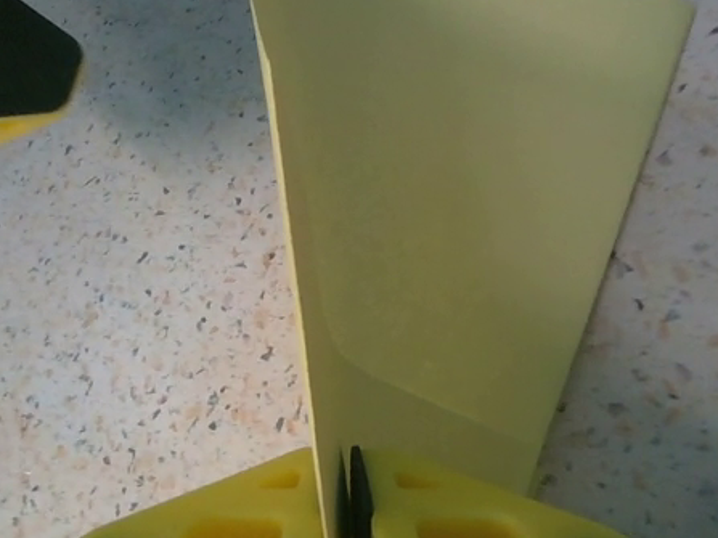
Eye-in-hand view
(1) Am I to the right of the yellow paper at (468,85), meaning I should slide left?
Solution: no
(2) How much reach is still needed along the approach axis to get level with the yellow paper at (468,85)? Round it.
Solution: 8 cm
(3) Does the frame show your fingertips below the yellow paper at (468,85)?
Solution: yes
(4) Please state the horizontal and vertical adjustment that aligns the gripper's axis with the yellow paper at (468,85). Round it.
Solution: right by 3 cm; up by 4 cm
